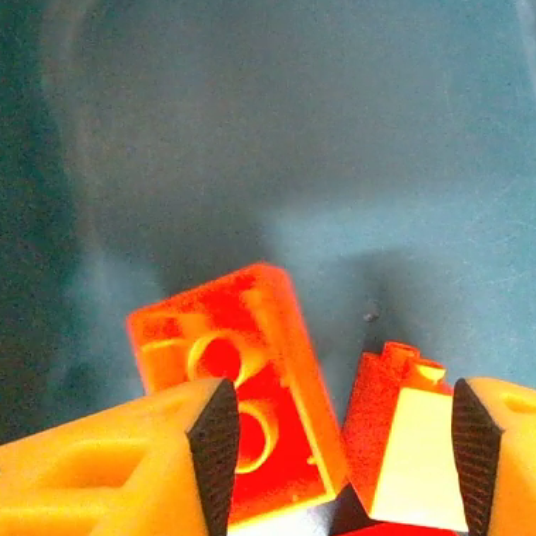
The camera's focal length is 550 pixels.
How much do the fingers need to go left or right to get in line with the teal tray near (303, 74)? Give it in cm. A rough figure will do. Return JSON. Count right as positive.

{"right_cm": -1}

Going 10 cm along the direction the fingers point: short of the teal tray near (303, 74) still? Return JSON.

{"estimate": false}

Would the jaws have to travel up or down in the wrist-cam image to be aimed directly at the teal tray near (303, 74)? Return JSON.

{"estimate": "up"}

